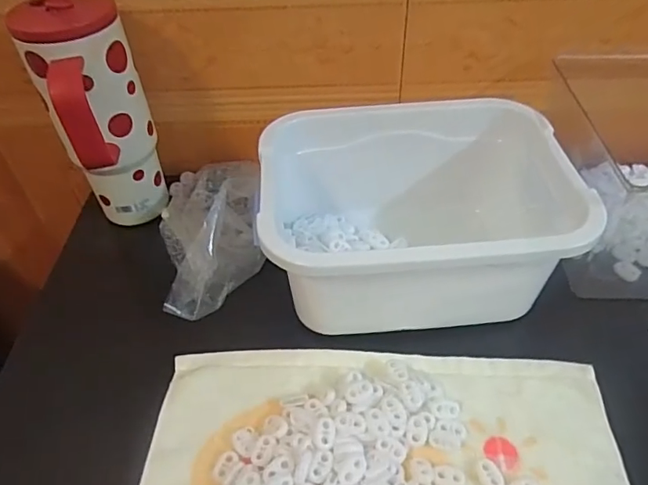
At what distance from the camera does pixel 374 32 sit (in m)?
0.486

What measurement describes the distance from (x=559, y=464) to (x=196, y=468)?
0.257 m

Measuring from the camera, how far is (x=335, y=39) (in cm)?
49.3

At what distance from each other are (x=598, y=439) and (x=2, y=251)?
0.755 m

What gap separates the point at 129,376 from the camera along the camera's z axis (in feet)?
1.643

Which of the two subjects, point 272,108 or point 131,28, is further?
point 272,108

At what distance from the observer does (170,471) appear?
35.6cm

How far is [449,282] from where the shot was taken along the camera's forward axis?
16.98 inches

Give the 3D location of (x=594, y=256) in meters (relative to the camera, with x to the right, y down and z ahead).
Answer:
(0.255, 0.013, 0.473)

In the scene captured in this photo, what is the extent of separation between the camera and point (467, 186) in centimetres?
51.7

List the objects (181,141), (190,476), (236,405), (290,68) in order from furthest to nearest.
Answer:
(181,141), (290,68), (236,405), (190,476)

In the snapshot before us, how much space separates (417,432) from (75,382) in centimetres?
30.1

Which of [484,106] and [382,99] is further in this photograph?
[382,99]

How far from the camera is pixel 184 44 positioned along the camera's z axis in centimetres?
48.6

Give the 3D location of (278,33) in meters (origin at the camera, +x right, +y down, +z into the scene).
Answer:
(-0.044, -0.203, 0.486)

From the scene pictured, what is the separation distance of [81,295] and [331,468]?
288 mm

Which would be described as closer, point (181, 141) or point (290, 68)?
point (290, 68)

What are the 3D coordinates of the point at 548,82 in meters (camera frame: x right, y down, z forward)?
(0.233, -0.167, 0.521)

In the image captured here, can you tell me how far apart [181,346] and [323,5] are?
386 millimetres

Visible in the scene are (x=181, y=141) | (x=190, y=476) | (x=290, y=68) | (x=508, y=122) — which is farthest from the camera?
(x=181, y=141)

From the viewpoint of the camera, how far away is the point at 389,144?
0.490 m

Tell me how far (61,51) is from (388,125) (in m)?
0.284

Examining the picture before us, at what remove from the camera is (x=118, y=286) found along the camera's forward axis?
0.511 m
